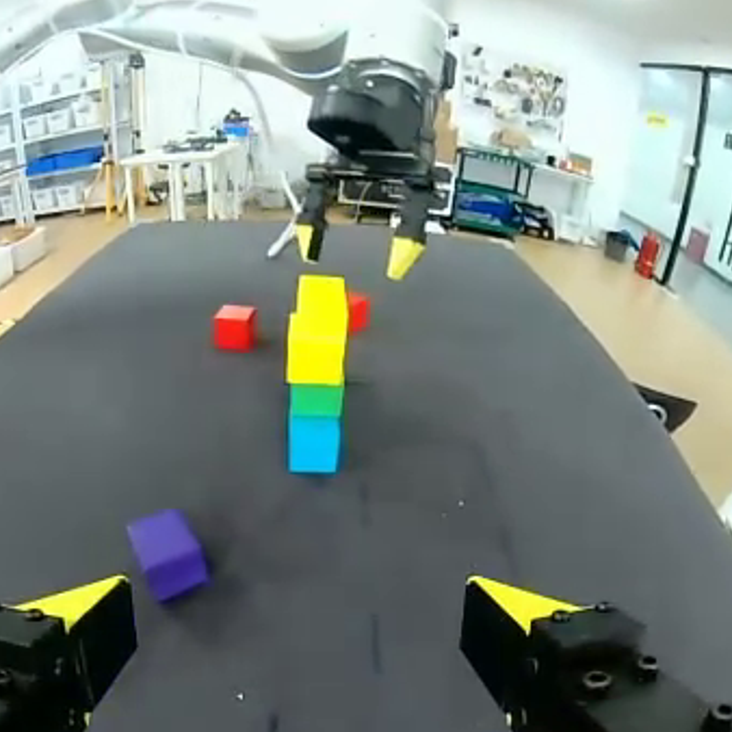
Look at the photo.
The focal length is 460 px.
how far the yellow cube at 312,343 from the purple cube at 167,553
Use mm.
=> About 129 mm, straight-line.
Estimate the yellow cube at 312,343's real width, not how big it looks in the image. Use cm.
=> Maybe 3.0 cm.
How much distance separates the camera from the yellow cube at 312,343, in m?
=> I'd say 0.241 m.
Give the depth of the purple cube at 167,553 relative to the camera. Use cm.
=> About 19.5 cm.
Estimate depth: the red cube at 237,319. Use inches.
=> I'd say 15.0 in.
